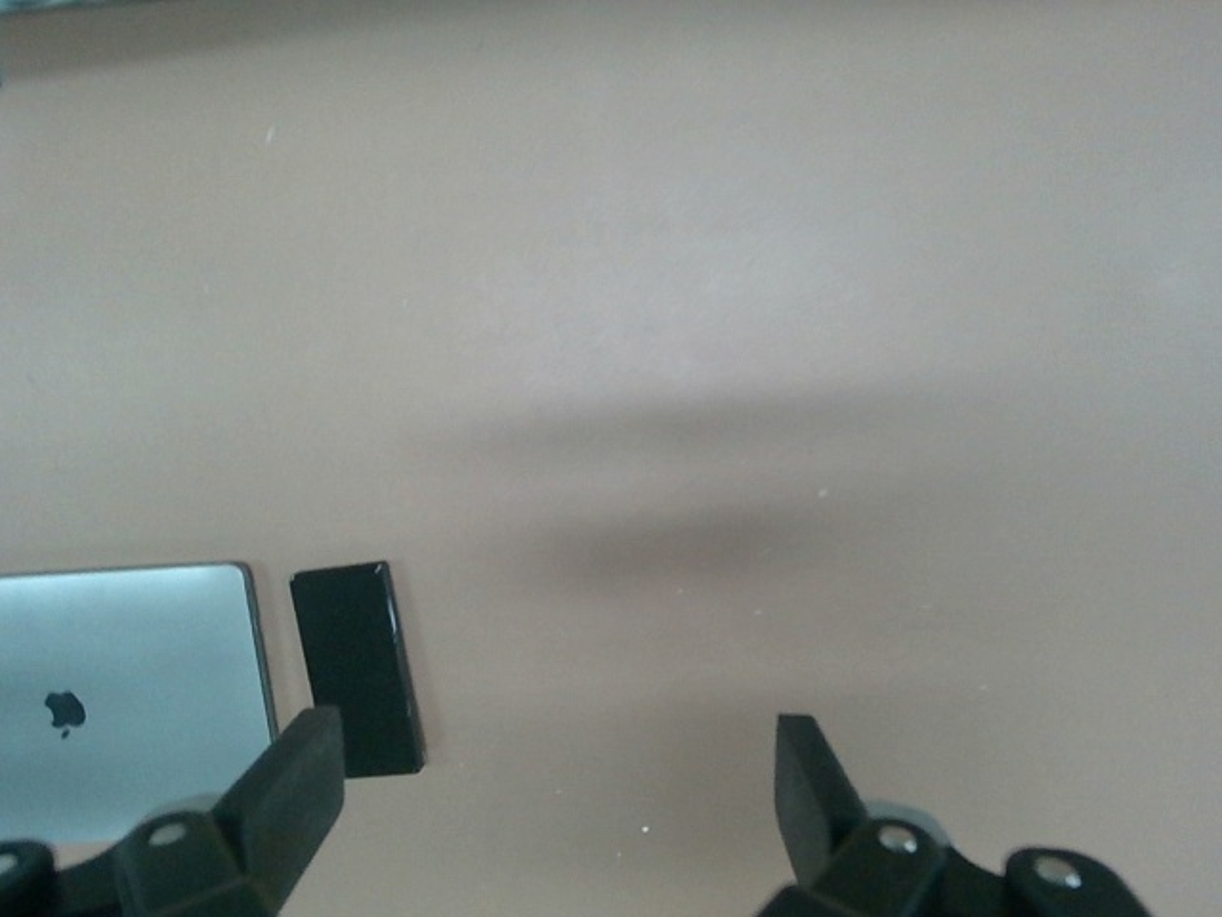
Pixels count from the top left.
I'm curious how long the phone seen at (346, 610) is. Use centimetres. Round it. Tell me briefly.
close to 16 centimeters
